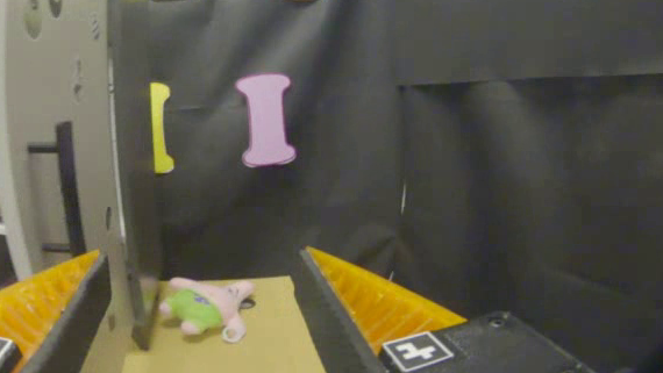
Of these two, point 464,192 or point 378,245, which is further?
point 378,245

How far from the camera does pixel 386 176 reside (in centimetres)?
124.5

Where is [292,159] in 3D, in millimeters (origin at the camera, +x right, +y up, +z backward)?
(-119, 94, -1141)

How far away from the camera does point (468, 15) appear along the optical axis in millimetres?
805

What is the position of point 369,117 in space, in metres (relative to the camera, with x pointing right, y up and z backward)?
(0.125, 0.241, -1.180)

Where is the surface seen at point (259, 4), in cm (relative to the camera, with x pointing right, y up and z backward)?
(-18.8, 62.3, -98.5)

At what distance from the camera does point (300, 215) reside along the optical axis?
120.8cm

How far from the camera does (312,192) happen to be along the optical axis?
3.923 ft

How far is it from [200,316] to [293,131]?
2.176ft

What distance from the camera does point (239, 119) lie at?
1.06m

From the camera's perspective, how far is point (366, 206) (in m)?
1.26

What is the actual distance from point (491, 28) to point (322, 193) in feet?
2.45

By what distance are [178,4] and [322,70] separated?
0.51 metres

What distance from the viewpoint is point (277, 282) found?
1078mm

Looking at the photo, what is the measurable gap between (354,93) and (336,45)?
179 millimetres

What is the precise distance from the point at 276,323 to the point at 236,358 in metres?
0.17

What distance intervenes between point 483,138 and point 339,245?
24.85 inches

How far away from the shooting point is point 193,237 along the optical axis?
3.697 ft

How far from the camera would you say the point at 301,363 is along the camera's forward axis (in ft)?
2.37
